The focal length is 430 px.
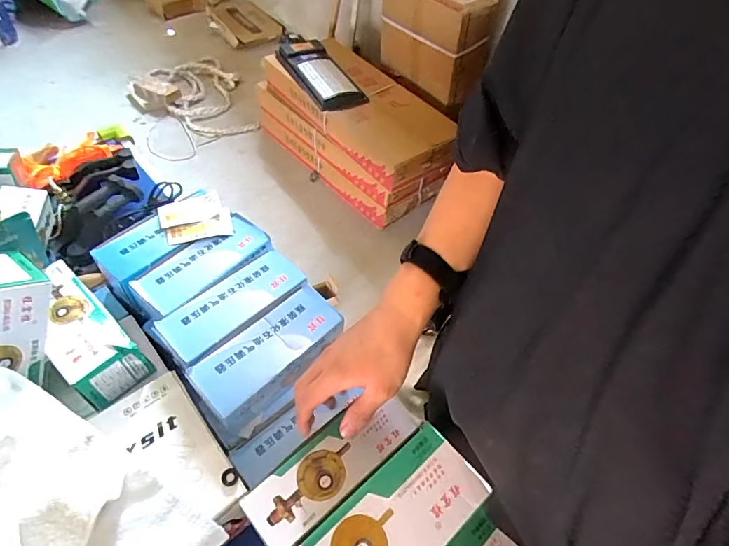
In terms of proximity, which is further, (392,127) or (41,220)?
(392,127)

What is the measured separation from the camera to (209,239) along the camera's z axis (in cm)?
60.3

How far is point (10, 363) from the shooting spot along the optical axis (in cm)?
44.4

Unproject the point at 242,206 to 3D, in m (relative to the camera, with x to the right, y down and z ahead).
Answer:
(-0.574, -0.311, 2.021)

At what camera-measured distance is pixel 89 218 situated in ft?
2.389

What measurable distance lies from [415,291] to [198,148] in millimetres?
2022

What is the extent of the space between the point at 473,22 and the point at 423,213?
0.816m

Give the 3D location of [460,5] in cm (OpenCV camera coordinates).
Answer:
(38.9, -108.0, 173.8)

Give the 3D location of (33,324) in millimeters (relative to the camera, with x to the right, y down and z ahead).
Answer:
(-341, 53, 443)

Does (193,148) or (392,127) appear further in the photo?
(193,148)

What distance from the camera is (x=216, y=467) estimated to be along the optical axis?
450mm

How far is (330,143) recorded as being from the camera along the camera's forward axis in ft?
6.019

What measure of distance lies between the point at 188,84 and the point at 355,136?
1162mm

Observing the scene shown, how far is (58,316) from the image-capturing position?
49.8 cm

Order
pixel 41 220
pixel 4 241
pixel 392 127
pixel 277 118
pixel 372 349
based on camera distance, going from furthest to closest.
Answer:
pixel 277 118 → pixel 392 127 → pixel 41 220 → pixel 4 241 → pixel 372 349

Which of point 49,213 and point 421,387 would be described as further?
point 49,213

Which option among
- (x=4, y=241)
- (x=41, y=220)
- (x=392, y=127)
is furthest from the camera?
(x=392, y=127)

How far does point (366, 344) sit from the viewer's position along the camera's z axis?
394 mm

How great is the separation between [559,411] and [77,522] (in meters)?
0.331

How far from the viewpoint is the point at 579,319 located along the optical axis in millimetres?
246

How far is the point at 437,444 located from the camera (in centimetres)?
37.3

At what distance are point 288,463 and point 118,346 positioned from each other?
234 millimetres

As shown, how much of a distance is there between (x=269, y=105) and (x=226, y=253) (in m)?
1.468
